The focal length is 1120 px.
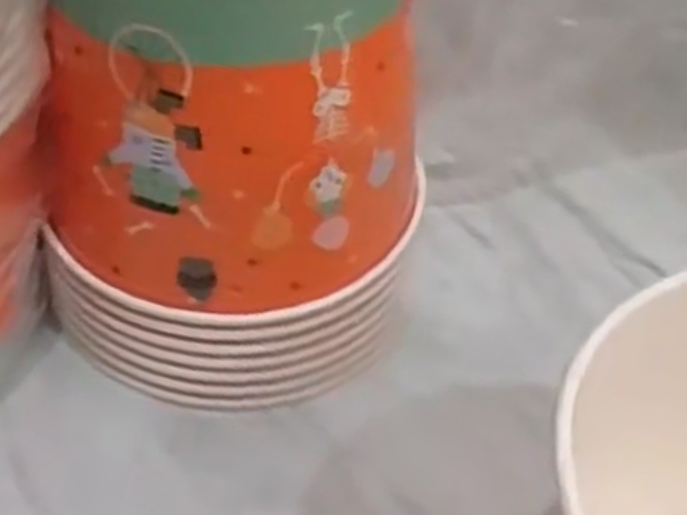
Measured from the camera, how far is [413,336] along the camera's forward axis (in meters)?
0.490

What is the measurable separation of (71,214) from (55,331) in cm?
7.4

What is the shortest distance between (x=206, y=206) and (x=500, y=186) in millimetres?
216

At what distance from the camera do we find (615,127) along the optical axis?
60.3 centimetres

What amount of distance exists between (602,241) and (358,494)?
0.598 feet

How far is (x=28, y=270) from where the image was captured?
1.435 ft

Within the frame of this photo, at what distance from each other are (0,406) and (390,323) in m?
0.167

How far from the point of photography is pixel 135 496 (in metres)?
0.426

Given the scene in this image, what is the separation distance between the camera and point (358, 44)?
1.243 feet

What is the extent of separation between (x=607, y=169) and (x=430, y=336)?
15.2 centimetres

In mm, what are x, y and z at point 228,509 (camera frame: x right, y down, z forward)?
(-43, 91, 423)

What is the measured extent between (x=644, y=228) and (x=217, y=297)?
0.228 meters

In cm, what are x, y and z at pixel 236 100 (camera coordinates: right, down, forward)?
(-3.6, -5.2, 36.9)

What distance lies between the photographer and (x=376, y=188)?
423 millimetres

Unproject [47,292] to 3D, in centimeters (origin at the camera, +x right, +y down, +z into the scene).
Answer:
(-12.3, 1.5, 46.0)

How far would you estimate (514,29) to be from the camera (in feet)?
1.703

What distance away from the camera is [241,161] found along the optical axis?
1.254 ft

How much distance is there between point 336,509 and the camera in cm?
42.8
